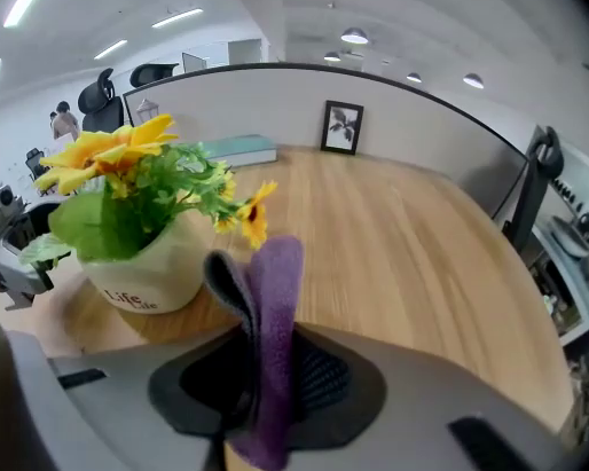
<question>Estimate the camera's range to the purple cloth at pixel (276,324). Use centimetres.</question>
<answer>I'd estimate 8.5 centimetres.</answer>
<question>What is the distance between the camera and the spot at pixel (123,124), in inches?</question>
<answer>The spot at pixel (123,124) sits about 15.7 inches away.</answer>
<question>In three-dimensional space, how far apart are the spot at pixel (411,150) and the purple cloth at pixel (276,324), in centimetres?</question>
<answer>Approximately 69.9 centimetres.</answer>
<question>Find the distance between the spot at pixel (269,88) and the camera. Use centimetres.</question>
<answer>Approximately 41.0 centimetres.</answer>
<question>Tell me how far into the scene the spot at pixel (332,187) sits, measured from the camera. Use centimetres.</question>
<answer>I'd estimate 34.7 centimetres.</answer>
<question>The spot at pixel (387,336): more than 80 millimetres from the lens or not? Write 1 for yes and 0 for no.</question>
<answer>1</answer>
